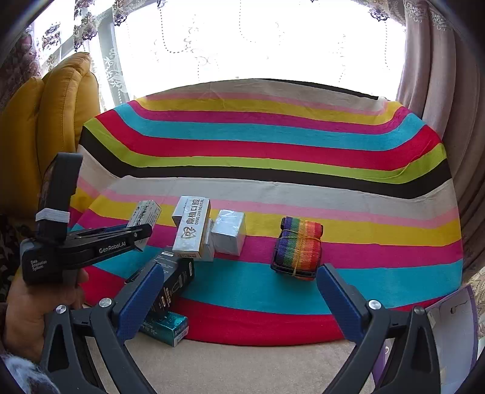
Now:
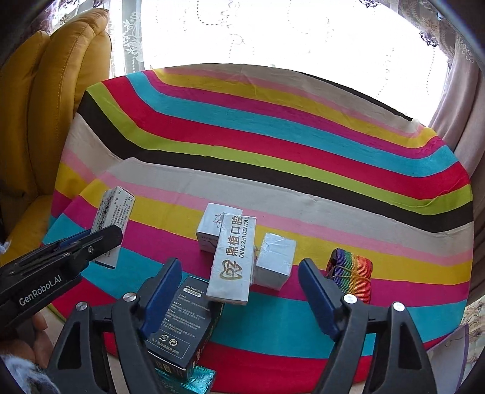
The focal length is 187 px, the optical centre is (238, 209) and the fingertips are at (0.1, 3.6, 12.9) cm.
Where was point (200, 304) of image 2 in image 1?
[171, 260]
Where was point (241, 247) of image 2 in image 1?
[196, 218]
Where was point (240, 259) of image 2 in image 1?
[195, 225]
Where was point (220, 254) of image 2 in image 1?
[182, 224]
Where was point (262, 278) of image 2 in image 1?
[221, 244]
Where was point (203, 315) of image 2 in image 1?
[172, 265]
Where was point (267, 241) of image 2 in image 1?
[220, 215]
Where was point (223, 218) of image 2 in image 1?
[186, 202]
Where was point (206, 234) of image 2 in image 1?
[178, 216]
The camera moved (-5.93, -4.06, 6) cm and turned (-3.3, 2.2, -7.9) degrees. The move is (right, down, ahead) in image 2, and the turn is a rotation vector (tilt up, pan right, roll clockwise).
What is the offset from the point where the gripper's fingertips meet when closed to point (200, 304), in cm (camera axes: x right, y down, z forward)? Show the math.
Match in image 1: (171, 260)
Lens distortion: too large to triangulate
Depth by eye ≈ 13.0 cm
Right of the camera ≈ -3.0 cm
Down from the camera ≈ 7.4 cm
Offset = (right, down, depth) − fingertips = (-3.0, 7.4, 13.0) − (0.1, 3.6, 12.9) = (-3.1, 3.8, 0.1) cm
Would the fingertips close on that exact spot? no
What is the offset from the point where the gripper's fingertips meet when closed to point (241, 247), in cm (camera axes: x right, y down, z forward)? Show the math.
Match in image 1: (196, 218)
Lens distortion: small
Without the rotation = (196, 218) rotated by (3.3, -2.2, 7.9) degrees = (188, 201)
Parallax in x = 188 − 241 = -53 px
Pixels from centre = 188 − 238 = -50 px
Depth = (focal length × move right − pixels from centre × move ahead) / parallax = (187 × (-5.93) − (-50) × 6) / (-53) = (-1108.91 − (-300)) / (-53) = -808.91 / (-53) = 15.3 cm
Right of the camera = (x − centre x) × depth / focal length = (241 − 238) × 15.3 / 187 = 0.2 cm
Down from the camera = (y − centre y) × depth / focal length = (247 − 209) × 15.3 / 187 = 3.1 cm
Offset = (right, down, depth) − fingertips = (0.2, 3.1, 15.3) − (0.1, 3.6, 12.9) = (0.1, -0.5, 2.4) cm
Would the fingertips close on that exact spot? no
